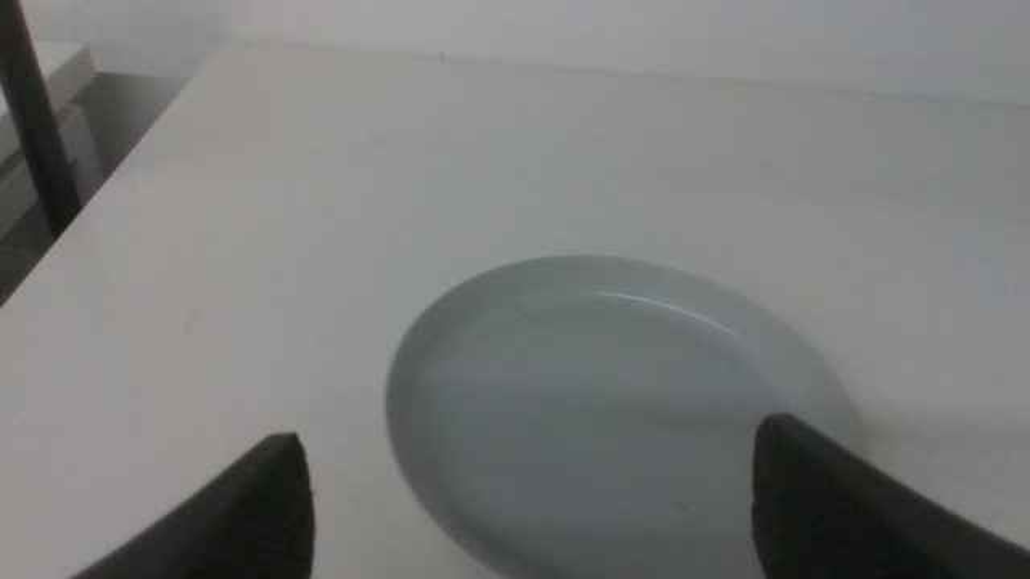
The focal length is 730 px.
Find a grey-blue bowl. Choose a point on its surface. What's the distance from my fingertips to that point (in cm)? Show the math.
Where the fingertips would meet: at (545, 468), depth ≈ 11.9 cm
Grey-blue bowl: at (620, 409), depth ≈ 29.8 cm
Forward = object depth - fingertip depth = 29.8 - 11.9 = 17.9 cm
Right of the fingertips ≈ 3.6 cm
Down from the fingertips ≈ 1.9 cm
Straight-line distance = √(forward² + right² + down²) = √(17.9² + 3.6² + 1.9²) = 18.4 cm
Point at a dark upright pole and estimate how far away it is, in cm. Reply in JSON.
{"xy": [32, 113], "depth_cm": 37.2}
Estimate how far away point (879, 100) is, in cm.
59.9
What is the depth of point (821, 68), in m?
0.59
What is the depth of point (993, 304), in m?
0.37
